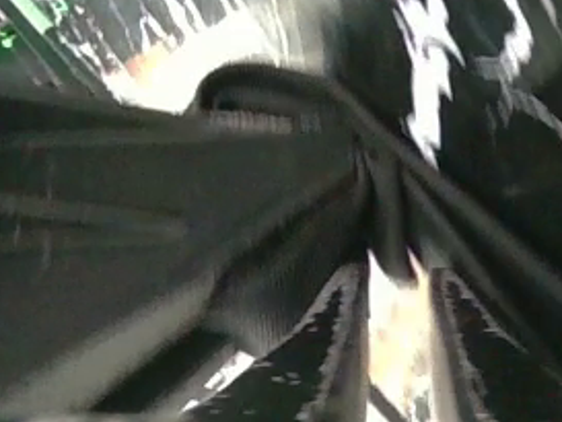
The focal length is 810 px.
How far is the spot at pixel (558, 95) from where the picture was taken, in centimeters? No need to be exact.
9
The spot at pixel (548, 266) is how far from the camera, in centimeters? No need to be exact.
12
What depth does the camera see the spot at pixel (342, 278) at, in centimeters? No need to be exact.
14
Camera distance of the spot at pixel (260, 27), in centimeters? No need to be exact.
17
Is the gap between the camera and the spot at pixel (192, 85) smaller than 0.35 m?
Yes
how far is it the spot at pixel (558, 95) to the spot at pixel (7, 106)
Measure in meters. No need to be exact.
0.10
